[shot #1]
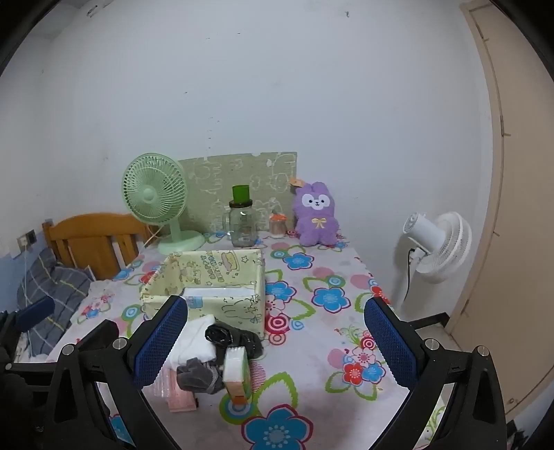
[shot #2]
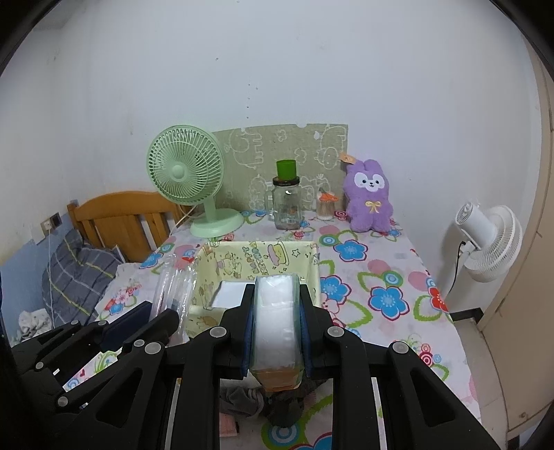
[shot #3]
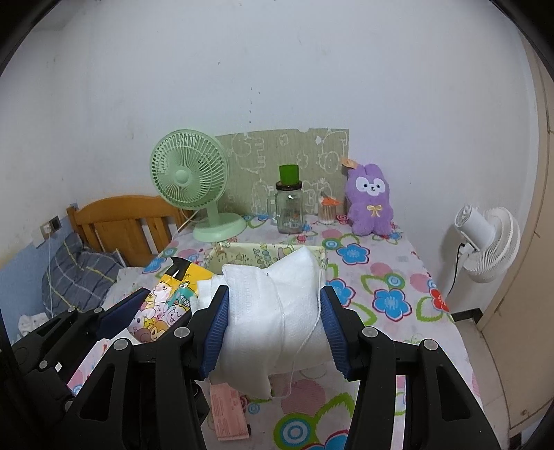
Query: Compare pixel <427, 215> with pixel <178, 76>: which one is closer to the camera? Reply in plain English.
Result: Pixel <178, 76>.
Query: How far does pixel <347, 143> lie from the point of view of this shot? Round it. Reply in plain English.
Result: I'd say 58 cm.
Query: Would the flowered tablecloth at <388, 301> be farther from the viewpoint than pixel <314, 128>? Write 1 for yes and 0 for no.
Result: 0
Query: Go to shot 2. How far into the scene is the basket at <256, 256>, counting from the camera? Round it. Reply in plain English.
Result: The camera is 37 cm from the basket at <256, 256>.
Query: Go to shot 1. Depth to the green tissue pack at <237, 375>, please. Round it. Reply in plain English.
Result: Roughly 20 cm.
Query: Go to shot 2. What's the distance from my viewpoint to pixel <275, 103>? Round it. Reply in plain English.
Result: 55 cm.
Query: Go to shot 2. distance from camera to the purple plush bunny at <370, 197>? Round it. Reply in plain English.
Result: Looks like 52 cm.
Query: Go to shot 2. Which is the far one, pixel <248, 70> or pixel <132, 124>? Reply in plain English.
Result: Farther: pixel <132, 124>
